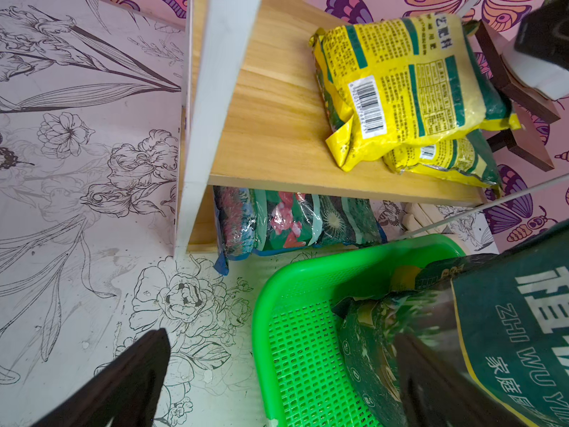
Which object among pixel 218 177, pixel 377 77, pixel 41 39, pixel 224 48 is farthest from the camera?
pixel 41 39

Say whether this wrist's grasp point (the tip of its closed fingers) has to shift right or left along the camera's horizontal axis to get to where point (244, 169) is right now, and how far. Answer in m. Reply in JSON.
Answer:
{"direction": "left", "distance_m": 0.023}

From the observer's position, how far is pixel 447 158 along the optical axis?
0.199 meters

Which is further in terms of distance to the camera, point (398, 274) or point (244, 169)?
point (398, 274)

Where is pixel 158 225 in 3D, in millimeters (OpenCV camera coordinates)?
(-163, 15, 306)

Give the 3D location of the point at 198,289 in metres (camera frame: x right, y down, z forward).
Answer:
(-0.109, 0.089, 0.301)

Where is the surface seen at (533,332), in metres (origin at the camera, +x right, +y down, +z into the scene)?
(0.171, 0.077, 0.168)

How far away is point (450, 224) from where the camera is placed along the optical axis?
0.561m

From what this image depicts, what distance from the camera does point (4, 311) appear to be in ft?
0.733

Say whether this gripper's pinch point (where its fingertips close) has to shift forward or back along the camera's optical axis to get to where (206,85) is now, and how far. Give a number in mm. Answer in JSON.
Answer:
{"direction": "back", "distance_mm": 19}

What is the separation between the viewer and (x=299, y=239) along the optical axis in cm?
28.0

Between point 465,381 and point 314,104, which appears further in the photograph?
point 314,104

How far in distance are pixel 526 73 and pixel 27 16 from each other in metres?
0.705

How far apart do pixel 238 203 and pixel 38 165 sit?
24.5cm

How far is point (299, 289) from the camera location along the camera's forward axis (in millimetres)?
287

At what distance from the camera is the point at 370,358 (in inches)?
11.01

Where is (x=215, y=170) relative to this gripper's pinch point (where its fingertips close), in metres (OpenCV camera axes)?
(-0.037, -0.071, 0.036)

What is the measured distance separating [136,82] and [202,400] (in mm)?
414

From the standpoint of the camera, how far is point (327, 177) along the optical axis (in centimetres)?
16.8

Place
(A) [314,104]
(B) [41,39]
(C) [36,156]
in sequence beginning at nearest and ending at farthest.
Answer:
1. (A) [314,104]
2. (C) [36,156]
3. (B) [41,39]

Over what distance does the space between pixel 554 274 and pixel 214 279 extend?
31.2 centimetres

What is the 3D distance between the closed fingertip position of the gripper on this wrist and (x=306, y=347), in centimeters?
26.0

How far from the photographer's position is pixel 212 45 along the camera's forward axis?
0.066 m

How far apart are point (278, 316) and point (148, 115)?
1.080ft

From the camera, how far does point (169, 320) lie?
0.277m

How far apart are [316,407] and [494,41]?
22.40 inches
